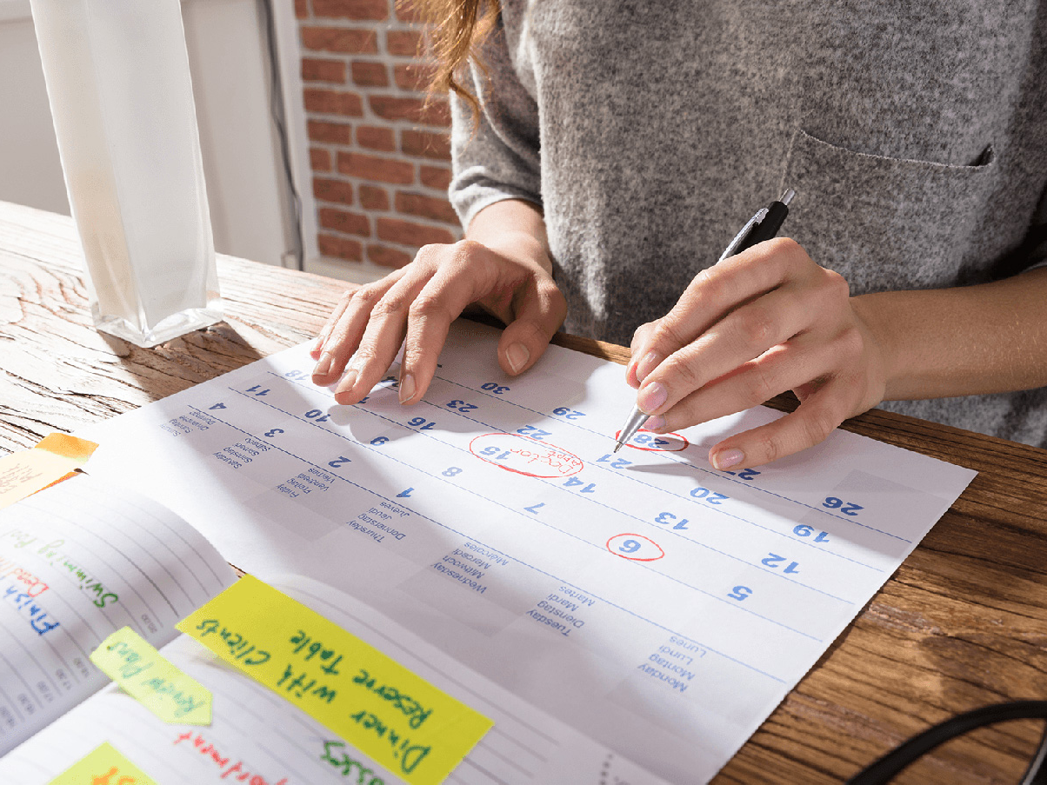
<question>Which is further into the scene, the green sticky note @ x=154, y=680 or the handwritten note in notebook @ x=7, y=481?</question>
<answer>handwritten note in notebook</answer>
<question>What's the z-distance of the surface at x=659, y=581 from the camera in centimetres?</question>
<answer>33.6</answer>
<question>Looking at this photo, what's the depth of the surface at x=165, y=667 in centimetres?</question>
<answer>29.8</answer>
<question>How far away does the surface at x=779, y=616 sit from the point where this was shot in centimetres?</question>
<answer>32.0</answer>
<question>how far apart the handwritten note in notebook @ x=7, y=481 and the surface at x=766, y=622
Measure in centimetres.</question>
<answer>29.8</answer>
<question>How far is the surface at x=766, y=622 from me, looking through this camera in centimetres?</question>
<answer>31.8</answer>
